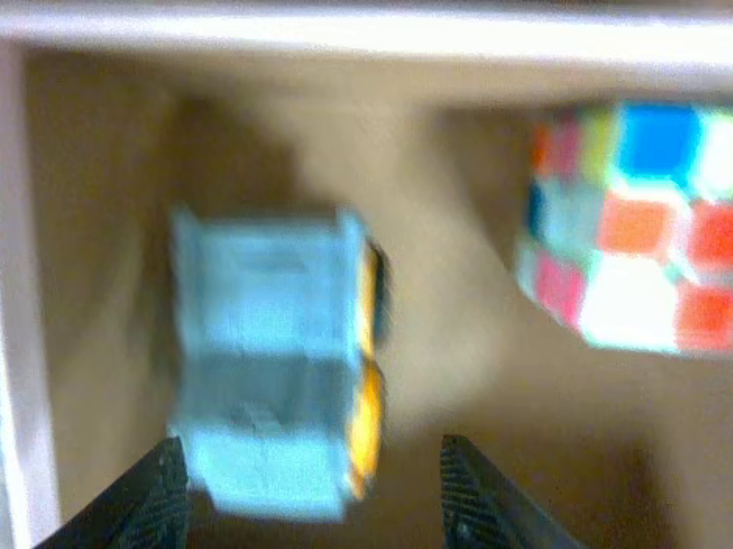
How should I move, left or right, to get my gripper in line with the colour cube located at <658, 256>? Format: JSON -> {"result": "right"}
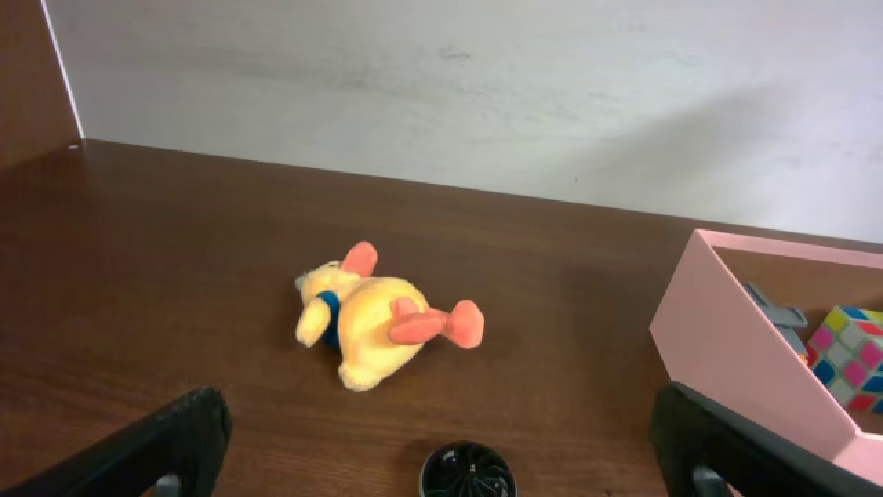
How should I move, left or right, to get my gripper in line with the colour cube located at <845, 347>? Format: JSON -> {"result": "right"}
